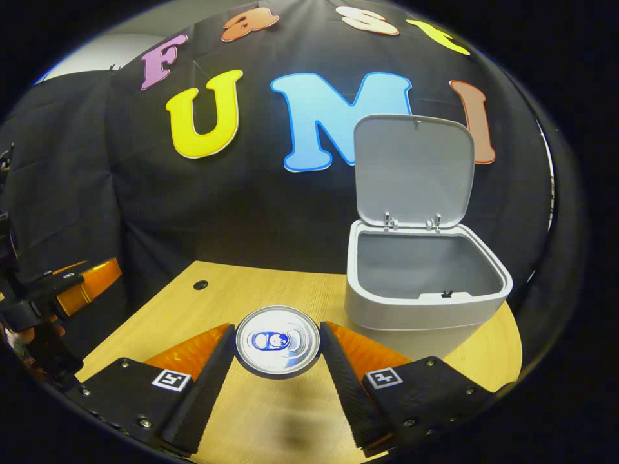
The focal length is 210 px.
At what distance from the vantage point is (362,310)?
0.640 feet

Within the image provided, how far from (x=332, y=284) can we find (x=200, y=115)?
69.9cm

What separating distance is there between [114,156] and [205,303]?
79.1cm

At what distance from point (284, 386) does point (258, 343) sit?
0.30 meters

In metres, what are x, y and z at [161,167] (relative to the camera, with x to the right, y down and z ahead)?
(-0.497, -0.265, 0.545)

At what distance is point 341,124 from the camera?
41.7cm

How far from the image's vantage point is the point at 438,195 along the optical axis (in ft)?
0.92

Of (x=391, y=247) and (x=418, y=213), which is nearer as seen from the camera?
(x=418, y=213)

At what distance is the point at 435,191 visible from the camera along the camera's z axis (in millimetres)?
279

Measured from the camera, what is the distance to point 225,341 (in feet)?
0.33

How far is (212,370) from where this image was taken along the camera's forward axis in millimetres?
69

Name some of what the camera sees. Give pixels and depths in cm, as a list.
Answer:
- pop can (278, 340): 10.8 cm
- wooden desktop (171, 309): 45.3 cm
- grey desktop garbage bin (423, 303): 16.6 cm

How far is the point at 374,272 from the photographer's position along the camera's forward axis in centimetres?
38.8

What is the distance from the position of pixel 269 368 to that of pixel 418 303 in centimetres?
14.8

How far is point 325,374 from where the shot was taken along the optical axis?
1.008 ft

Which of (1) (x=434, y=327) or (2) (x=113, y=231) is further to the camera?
(2) (x=113, y=231)

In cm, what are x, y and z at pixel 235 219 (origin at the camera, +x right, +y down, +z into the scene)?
(-22.6, -4.5, 60.1)
